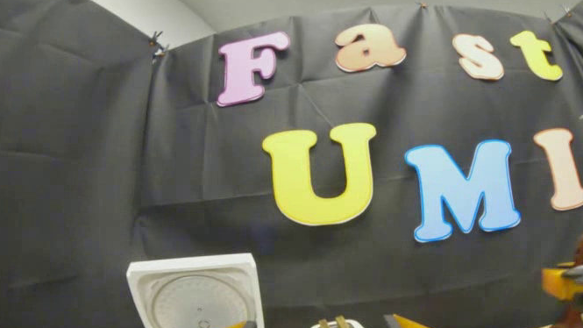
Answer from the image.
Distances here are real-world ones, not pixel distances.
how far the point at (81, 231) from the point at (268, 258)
Around 63.9cm
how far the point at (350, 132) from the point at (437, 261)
Around 53.4cm
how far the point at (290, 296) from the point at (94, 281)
Around 66.6cm
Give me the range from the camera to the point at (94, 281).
Around 66.7cm
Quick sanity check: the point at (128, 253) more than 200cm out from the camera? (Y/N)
N
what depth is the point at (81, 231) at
Around 68.8cm
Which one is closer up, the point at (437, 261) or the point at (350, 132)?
The point at (437, 261)
